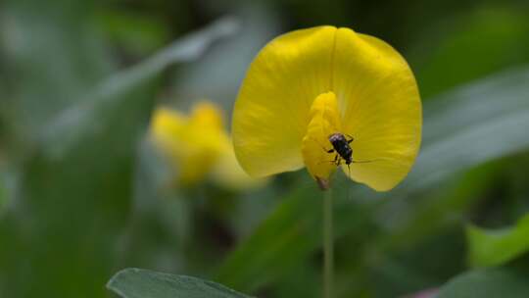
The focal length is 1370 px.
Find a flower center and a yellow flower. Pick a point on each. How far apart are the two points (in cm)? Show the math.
Flower center: pixel (320, 137), depth: about 11.0 cm
Yellow flower: pixel (326, 107), depth: about 10.9 cm
Difference across the image: about 0.2 cm
Depth difference = 11.0 - 10.9 = 0.1 cm
Total distance = sqrt(difference across the image^2 + depth difference^2) = sqrt(0.2^2 + 0.1^2) = 0.2 cm
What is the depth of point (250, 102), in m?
0.11
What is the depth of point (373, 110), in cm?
11.1
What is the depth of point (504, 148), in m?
0.14
